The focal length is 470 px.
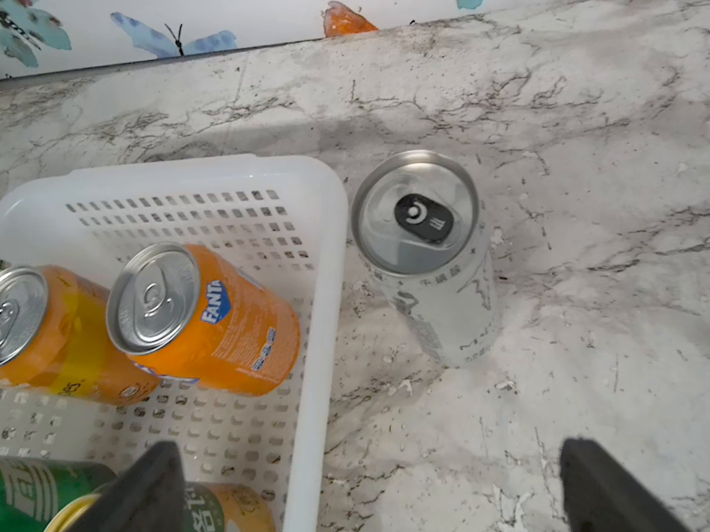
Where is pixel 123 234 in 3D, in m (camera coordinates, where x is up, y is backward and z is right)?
(0.023, -0.340, -0.166)

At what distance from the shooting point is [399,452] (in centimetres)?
29.9

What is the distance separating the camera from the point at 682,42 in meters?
0.337

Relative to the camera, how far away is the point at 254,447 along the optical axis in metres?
0.322

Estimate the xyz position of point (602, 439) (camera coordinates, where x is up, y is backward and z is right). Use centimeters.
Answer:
(-8.7, -27.2, 13.7)

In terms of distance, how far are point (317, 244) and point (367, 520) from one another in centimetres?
15.4

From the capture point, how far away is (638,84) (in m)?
0.336

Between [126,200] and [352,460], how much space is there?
21.3 centimetres

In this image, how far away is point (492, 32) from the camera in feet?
1.281

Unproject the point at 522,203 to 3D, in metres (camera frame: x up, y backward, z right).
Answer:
(0.043, -0.330, 0.119)

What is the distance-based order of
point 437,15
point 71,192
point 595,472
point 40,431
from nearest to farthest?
point 595,472 < point 71,192 < point 40,431 < point 437,15

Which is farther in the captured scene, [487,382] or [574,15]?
[574,15]

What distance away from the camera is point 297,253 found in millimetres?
326

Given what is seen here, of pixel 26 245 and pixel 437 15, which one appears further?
pixel 437 15

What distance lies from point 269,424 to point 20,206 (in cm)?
21.7

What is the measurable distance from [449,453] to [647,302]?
0.145 meters

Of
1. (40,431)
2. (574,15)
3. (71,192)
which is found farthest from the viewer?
(574,15)

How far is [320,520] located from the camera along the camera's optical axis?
299 millimetres

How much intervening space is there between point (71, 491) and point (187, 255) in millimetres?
154

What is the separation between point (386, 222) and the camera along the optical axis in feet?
0.635

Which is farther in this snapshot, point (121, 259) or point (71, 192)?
point (121, 259)

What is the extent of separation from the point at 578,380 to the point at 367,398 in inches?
5.01

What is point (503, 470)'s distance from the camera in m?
0.280
